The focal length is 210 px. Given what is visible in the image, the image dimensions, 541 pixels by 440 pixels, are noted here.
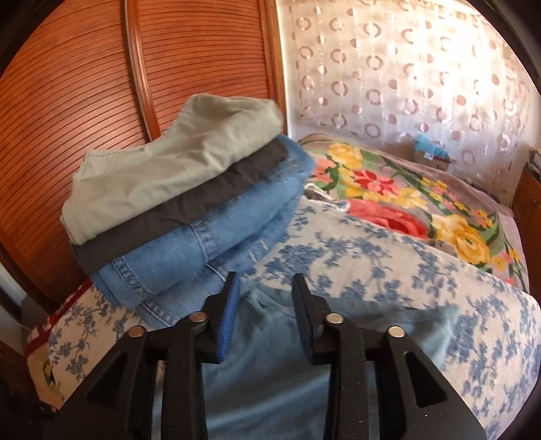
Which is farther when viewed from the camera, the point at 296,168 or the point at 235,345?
the point at 296,168

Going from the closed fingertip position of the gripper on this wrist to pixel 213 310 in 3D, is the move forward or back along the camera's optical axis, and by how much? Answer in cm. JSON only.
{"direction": "back", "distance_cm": 4.3}

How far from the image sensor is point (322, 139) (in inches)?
45.05

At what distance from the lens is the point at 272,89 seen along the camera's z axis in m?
0.97

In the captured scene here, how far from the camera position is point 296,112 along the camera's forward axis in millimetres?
1908

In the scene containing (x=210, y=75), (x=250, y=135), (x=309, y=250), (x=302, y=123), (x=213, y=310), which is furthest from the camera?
(x=302, y=123)

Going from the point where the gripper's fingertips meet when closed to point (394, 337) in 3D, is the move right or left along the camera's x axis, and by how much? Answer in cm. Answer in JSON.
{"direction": "right", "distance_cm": 4.8}

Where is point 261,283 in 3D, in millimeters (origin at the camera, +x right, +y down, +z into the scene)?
(-3, 62, 217)

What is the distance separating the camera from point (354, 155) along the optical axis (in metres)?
1.00

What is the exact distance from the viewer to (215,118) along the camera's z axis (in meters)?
0.19

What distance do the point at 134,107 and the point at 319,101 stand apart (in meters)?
1.69

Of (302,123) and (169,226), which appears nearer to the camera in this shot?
(169,226)

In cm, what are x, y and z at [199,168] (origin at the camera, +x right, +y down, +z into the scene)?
(-5.0, -4.3, 15.1)

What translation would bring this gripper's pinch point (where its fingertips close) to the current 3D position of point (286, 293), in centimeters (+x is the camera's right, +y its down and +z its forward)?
(2.1, 3.4, 7.5)

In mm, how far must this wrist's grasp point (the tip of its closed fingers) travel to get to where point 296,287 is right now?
29

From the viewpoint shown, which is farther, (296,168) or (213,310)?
(296,168)

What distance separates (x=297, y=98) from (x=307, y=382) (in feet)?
7.17

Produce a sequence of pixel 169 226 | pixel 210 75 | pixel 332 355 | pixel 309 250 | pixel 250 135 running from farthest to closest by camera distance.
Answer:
pixel 210 75 → pixel 309 250 → pixel 250 135 → pixel 169 226 → pixel 332 355

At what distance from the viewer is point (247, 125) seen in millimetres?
170

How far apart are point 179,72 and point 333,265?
0.79m

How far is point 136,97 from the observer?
20.33 inches

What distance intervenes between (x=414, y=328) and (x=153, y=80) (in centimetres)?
86.1

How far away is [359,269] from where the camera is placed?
21.6cm

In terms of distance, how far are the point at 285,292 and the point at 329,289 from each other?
4.6 centimetres

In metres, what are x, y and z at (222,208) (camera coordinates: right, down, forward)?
(-0.037, -0.014, 0.182)

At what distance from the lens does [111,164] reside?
15.8 centimetres

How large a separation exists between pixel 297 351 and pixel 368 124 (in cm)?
191.9
